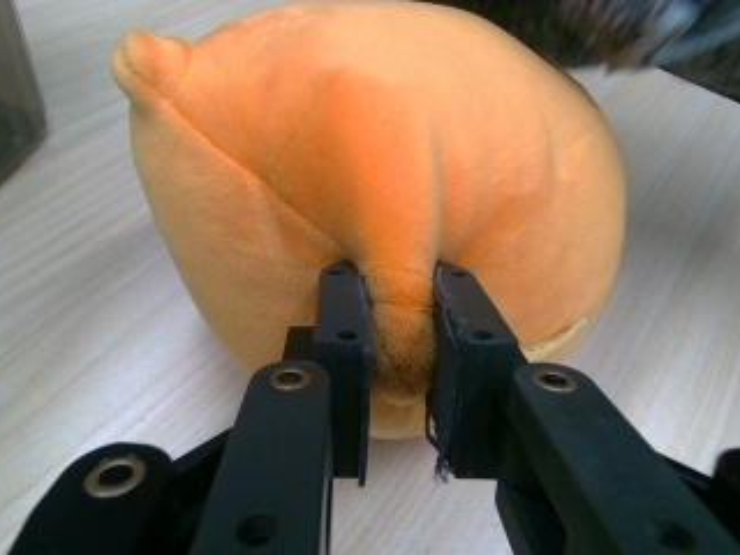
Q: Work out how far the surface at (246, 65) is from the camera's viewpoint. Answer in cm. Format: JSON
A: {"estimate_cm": 9.7}
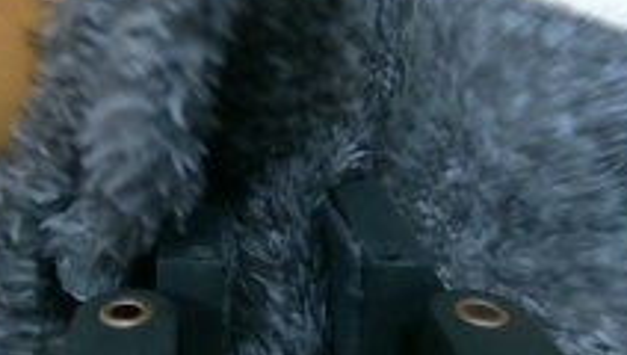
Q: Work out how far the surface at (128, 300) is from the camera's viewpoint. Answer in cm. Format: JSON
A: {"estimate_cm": 7.0}
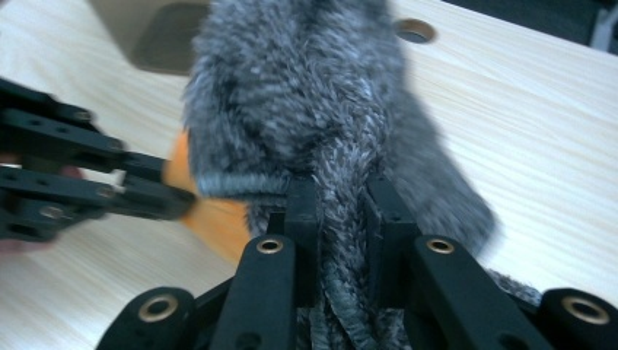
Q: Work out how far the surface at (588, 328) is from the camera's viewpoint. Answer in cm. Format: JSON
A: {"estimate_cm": 5.0}
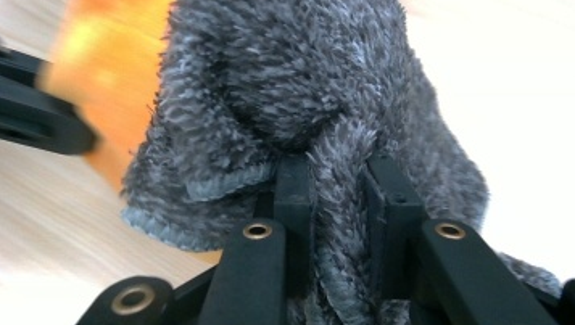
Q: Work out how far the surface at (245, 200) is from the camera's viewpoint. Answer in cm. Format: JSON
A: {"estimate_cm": 9.7}
